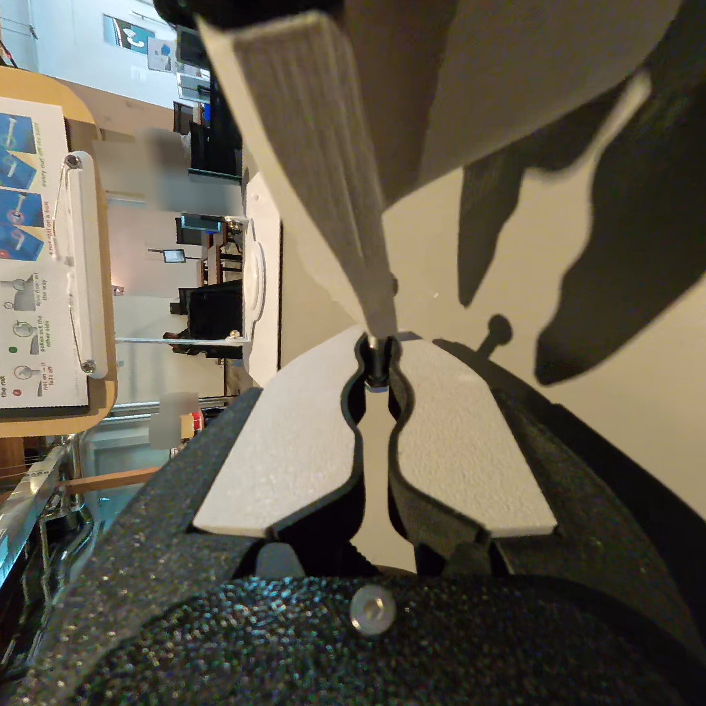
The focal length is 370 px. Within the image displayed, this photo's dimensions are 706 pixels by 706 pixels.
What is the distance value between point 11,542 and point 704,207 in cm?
547.6

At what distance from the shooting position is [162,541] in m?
0.063

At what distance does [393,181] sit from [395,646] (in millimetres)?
64

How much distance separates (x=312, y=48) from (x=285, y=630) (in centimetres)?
7.0

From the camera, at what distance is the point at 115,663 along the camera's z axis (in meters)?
0.046

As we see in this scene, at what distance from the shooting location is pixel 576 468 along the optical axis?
7.2cm

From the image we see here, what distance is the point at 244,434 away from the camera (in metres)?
0.084

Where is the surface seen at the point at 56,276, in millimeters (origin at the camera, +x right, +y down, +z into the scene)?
(-285, -73, 380)

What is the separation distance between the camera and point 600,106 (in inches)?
3.57

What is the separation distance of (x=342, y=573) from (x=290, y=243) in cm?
25.1

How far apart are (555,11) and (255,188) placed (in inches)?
16.52

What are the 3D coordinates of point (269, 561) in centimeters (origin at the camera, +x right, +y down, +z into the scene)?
(-1.3, 3.3, 5.9)

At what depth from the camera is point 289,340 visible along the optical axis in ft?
1.088

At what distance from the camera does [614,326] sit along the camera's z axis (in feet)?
0.288

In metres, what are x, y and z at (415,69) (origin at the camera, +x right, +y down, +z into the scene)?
(0.008, -0.037, 0.048)

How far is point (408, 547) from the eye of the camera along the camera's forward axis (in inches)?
6.66

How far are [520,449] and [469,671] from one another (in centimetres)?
4.5

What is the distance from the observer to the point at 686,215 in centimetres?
7.5
